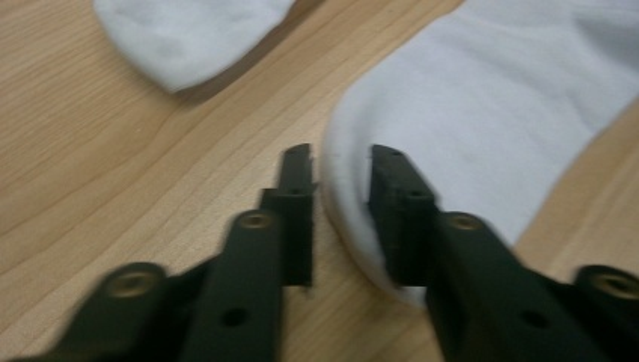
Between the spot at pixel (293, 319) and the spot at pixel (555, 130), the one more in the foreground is the spot at pixel (293, 319).
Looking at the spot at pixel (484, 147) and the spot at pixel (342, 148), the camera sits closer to the spot at pixel (342, 148).
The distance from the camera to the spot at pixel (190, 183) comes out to 121 mm.
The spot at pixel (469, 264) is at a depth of 61 mm.
